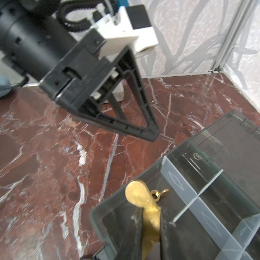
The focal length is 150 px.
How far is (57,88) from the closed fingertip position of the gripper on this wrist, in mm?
108

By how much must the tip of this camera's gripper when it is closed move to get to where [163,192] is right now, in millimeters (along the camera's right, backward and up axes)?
(47, -156, -52)

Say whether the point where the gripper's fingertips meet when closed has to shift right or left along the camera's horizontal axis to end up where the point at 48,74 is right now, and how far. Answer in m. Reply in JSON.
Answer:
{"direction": "left", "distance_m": 0.072}

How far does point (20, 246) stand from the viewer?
22.2 cm

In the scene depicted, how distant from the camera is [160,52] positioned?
0.49 metres

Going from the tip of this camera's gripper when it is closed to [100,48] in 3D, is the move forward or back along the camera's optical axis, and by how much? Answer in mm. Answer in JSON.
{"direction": "forward", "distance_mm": 40}

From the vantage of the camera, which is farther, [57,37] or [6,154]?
[6,154]

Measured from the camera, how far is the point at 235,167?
0.28m

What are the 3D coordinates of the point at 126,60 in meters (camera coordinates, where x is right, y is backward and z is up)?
(-0.002, -0.122, 0.053)

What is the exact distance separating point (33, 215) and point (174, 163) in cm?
24.4

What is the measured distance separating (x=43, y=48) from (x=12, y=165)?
239 millimetres

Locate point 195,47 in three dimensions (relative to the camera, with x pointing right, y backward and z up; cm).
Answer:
(22.9, -48.6, 26.8)

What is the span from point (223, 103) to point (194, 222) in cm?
31.4

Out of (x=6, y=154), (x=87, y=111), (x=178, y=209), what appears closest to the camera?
(x=87, y=111)

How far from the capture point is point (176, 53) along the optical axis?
0.50 meters

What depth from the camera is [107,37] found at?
161 millimetres

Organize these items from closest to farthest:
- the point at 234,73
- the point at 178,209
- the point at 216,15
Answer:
1. the point at 178,209
2. the point at 216,15
3. the point at 234,73

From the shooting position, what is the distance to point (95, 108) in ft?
0.38

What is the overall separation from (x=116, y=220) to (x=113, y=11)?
0.867ft

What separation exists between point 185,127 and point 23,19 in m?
0.31

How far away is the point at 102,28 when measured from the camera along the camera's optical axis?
0.16 meters

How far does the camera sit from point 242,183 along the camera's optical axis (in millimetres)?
257

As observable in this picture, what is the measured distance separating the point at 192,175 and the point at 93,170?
0.610ft

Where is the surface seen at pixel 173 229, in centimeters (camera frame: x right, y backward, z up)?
(2.1, -6.8, -4.5)

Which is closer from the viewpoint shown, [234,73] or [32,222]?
[32,222]

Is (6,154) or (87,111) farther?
(6,154)

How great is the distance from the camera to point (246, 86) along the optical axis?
435 millimetres
